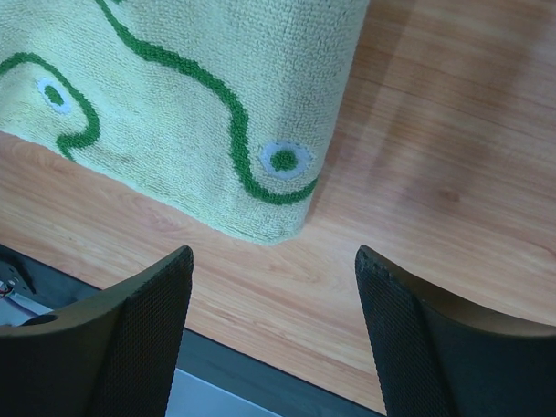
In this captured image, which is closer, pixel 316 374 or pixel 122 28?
pixel 122 28

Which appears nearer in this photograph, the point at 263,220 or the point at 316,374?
the point at 263,220

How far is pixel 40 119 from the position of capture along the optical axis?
0.596 feet

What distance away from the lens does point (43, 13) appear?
5.09 inches

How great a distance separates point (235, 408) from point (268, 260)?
34.0 cm

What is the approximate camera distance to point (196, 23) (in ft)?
0.348

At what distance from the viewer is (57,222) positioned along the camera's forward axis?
299 millimetres

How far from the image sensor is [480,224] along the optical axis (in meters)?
0.153

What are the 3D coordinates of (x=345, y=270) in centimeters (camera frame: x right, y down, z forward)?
(3.9, 3.6, 20.7)

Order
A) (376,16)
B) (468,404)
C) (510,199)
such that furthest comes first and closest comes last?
1. (510,199)
2. (376,16)
3. (468,404)

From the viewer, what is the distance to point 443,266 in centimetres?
17.8

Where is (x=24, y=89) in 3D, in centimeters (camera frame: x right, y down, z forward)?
(-12.5, -5.8, 17.1)

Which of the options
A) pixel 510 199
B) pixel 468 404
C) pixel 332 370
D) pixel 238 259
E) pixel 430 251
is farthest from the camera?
pixel 332 370

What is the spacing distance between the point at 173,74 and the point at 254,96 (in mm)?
32

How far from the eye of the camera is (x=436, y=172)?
5.66 inches

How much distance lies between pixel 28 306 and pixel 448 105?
567mm

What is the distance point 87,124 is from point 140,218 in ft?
0.302

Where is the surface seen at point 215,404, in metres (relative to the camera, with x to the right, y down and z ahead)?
(-0.086, 0.272, 0.487)

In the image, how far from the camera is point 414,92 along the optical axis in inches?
4.96

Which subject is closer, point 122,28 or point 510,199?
point 122,28

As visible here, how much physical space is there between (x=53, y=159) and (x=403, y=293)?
24.1cm

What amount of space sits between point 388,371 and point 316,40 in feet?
0.333

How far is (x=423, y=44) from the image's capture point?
0.114 m
